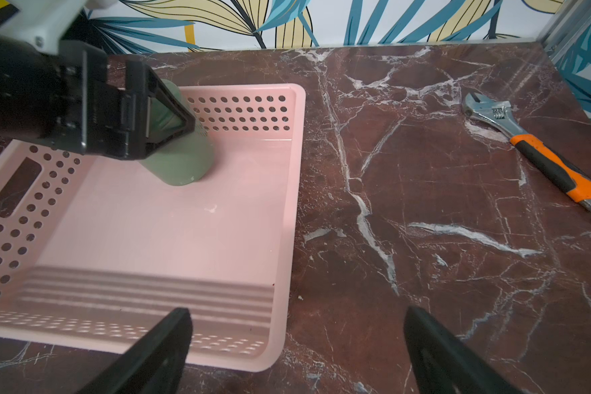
Q: How long is a straight line from the fingertips to the pink basket @ (111, 246)? (Unit: meters) Round it. Return JSON.
A: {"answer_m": 0.30}
